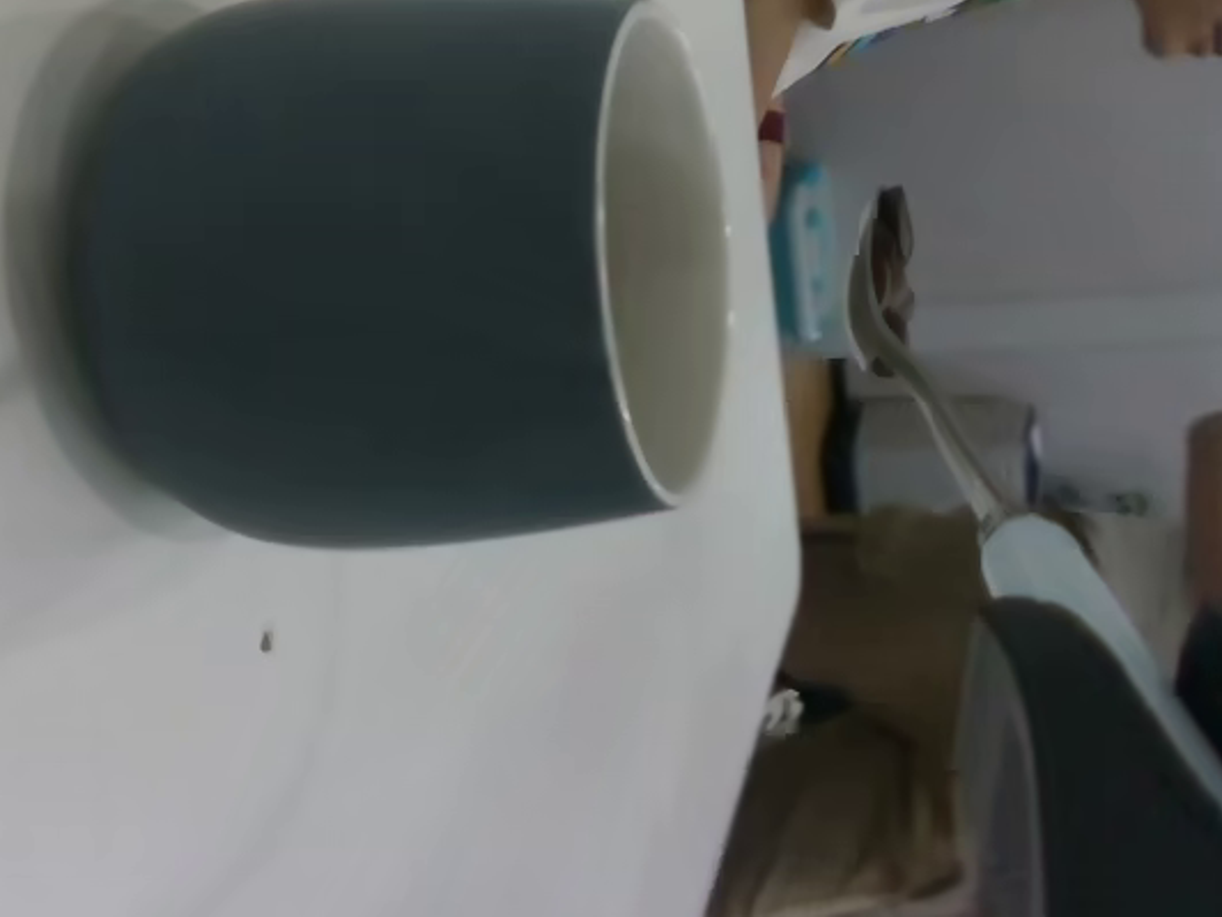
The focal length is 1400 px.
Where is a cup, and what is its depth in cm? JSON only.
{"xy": [398, 263], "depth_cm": 19.6}
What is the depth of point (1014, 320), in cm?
153.4
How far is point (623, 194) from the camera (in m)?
0.244
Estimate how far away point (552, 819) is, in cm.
41.9
